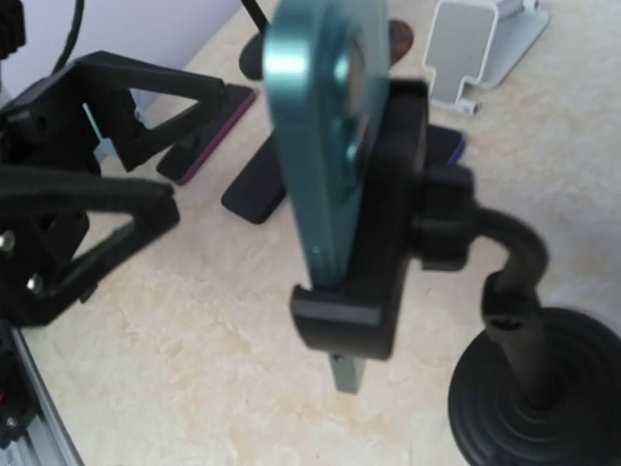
Is the surface at (66,190) more in the foreground than the clamp located at (379,233)? Write 1 for yes and 0 for no. Answer: 0
Is the surface at (355,320) more in the foreground than the surface at (308,42)? Write 1 for yes and 0 for no. Answer: 0
Is the surface at (568,215) more in the foreground than the surface at (467,183)? Write 1 for yes and 0 for no. Answer: 0
So how far away from us is the surface at (597,88) in this picture? I need it in meters. Reply in plain English. Answer: 0.356 m.
depth of the surface at (405,383)
I need it in meters. Reply in plain English. Answer: Roughly 0.312 m.
The surface at (405,383) from the clamp located at (379,233), distance? I need it in meters. Reply in plain English. Answer: About 0.227 m, straight-line.
What is the Euclidean distance between the surface at (568,215) and the surface at (355,320)? I need it in meters. Reply in plain English. Answer: It comes to 0.272 m.
